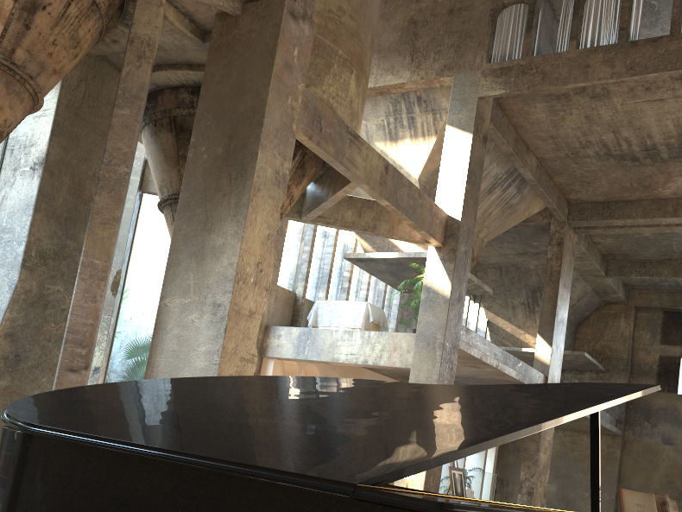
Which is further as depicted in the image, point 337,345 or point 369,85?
point 369,85

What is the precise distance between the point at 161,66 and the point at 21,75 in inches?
116

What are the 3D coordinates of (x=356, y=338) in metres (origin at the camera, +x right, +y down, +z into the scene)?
(0.31, 1.73, 15.76)

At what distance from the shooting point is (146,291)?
5574cm

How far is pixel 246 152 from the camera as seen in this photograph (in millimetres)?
8734

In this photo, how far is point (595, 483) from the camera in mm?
1774

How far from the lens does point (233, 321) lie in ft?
26.9

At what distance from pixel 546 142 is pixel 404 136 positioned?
350 centimetres

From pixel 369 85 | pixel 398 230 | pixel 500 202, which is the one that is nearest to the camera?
pixel 398 230

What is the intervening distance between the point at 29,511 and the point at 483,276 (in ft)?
87.9

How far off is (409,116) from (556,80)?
11.4 ft

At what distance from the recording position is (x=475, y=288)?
64.1 feet

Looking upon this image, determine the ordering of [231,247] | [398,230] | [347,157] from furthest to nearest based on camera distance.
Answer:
[398,230], [347,157], [231,247]

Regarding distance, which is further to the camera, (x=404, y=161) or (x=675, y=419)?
(x=675, y=419)

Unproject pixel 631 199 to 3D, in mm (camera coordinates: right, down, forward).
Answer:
(7720, -1478, 20765)

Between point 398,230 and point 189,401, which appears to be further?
point 398,230

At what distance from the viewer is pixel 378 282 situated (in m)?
21.8

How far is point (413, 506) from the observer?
77cm

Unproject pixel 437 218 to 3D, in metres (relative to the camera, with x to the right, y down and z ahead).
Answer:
(1.82, -0.70, 14.66)

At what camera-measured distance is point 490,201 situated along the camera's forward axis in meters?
19.9

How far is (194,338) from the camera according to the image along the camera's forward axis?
27.2 feet

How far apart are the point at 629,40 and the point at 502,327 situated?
15.0 m

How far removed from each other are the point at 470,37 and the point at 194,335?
10.3 m
